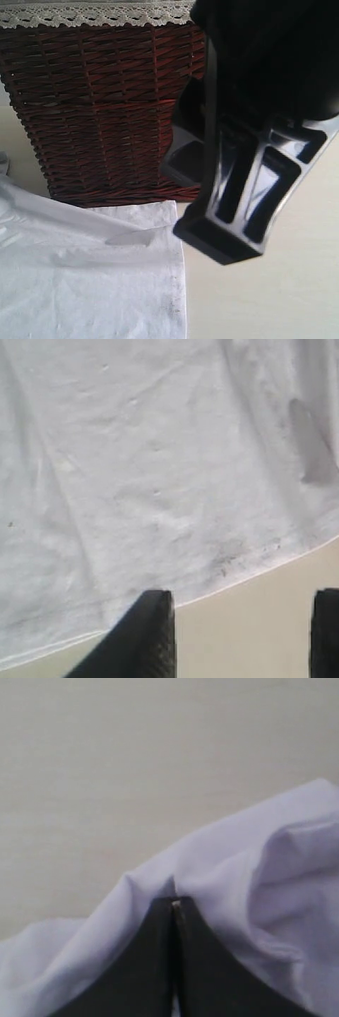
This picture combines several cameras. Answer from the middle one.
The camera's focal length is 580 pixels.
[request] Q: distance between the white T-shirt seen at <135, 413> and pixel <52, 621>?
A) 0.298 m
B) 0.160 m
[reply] B
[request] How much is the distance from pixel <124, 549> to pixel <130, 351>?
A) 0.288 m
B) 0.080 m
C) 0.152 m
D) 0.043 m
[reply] C
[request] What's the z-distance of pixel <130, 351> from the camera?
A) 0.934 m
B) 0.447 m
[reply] B
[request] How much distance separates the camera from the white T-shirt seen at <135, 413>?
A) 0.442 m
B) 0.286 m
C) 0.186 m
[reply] A
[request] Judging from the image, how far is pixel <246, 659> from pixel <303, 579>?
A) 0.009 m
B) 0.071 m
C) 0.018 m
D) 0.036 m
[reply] B
